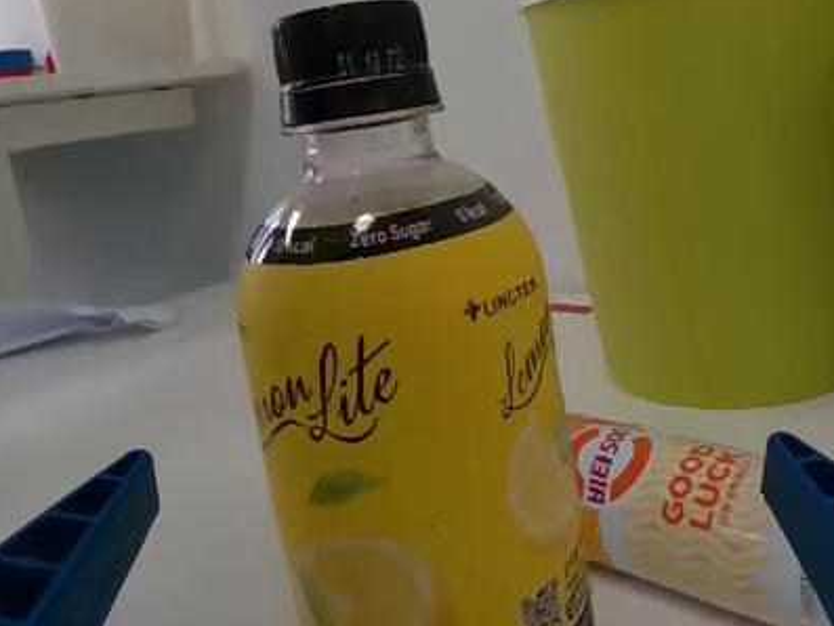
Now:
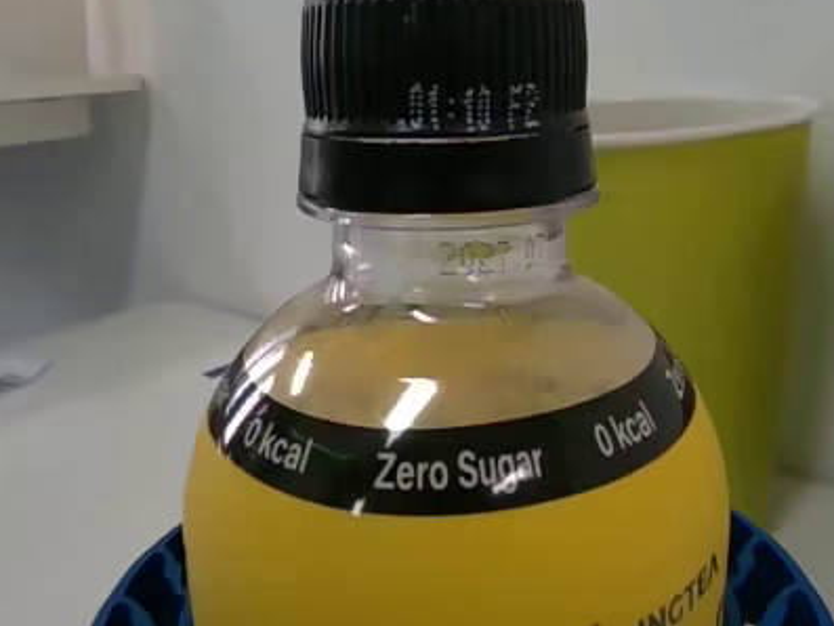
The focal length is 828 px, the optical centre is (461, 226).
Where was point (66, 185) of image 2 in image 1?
[170, 180]
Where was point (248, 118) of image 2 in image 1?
hidden
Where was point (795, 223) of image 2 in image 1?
out of view
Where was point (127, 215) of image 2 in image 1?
[230, 196]
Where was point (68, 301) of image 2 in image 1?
[174, 292]
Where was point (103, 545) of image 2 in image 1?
hidden
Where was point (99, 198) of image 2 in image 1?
[203, 185]
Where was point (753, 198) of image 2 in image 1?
out of view
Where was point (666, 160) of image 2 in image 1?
out of view
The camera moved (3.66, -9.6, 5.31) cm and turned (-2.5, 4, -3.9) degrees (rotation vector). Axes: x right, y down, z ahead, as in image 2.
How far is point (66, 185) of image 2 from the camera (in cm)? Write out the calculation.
Same point in image 1: (170, 180)
Lens distortion: small
With the camera's turn undone = (170, 180) rotated by (2.5, -4, 3.9) degrees = (107, 120)
Parallax in y = 120 − 185 = -65 px
Pixels from centre = 120 − 226 = -106 px
Depth = (focal length × move down − pixels from centre × move ahead) / parallax = (828 × (-9.6) − (-106) × 5.31) / (-65) = (-7948.8 − (-562.86)) / (-65) = -7385.94 / (-65) = 113.6 cm
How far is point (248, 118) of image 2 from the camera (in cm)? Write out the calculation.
Same point in image 1: hidden, so can't triangulate
Depth by eye ≈ 80.7 cm
